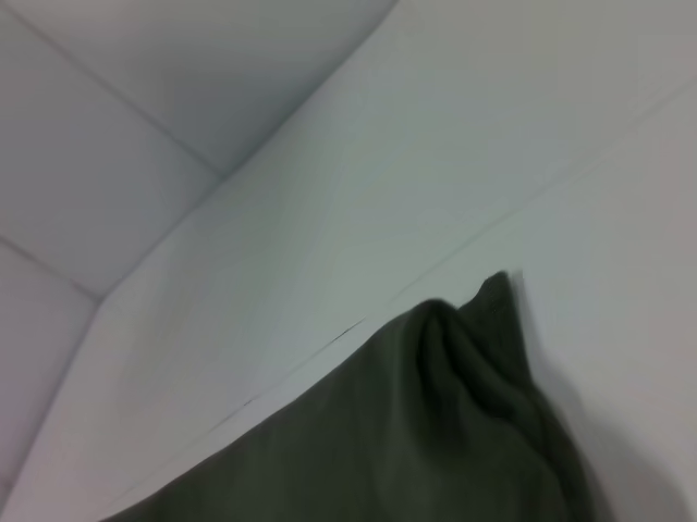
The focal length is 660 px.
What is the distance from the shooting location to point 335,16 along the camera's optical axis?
2.978 ft

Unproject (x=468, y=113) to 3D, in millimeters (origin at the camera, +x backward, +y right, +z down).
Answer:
(-541, 93, -124)

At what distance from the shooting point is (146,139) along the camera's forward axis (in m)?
1.03

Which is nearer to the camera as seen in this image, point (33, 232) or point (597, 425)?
point (597, 425)

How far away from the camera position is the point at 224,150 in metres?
1.04

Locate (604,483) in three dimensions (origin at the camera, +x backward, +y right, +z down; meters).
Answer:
(-0.258, 0.097, 0.085)

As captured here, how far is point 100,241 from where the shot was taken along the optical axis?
3.844 ft

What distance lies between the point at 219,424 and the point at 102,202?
0.68m

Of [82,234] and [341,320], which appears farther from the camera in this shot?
[82,234]

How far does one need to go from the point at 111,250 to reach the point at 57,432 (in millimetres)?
347

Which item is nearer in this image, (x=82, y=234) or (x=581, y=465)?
(x=581, y=465)

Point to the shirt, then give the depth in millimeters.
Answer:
(436, 436), 295 millimeters

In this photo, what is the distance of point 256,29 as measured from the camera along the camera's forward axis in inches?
36.16

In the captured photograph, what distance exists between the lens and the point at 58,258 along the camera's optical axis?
1.20m

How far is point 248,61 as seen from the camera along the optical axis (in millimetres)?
946

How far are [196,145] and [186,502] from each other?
661 mm

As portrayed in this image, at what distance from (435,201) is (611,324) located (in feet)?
0.71

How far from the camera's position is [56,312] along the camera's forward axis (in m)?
1.21
